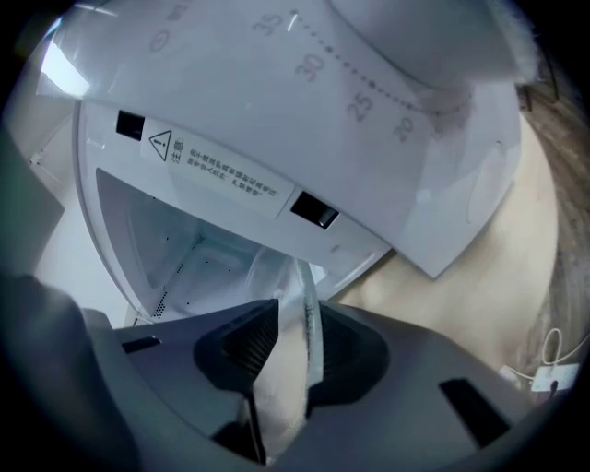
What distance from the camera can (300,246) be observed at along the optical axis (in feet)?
0.262

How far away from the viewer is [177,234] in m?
0.249

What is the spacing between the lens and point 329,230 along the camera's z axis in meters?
0.075

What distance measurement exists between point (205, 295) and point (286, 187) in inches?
13.61

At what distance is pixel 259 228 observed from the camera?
0.234 feet

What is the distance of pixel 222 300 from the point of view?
292mm

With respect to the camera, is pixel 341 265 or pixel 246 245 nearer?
pixel 341 265

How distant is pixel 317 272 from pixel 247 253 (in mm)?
359

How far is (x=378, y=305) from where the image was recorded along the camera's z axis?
0.092 meters

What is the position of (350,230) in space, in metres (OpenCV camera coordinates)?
(0.031, -0.001, 0.076)

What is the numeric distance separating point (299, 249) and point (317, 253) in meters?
0.012

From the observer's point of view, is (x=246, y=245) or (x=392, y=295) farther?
(x=246, y=245)

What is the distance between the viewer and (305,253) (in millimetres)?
84

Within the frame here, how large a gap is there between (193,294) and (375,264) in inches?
14.03

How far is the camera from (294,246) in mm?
80

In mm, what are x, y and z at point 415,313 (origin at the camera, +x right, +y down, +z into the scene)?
(78, 53, 66)

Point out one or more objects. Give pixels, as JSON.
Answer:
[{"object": "warning sticker", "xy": [207, 162]}]

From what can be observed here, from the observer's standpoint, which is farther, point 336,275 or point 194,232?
point 194,232
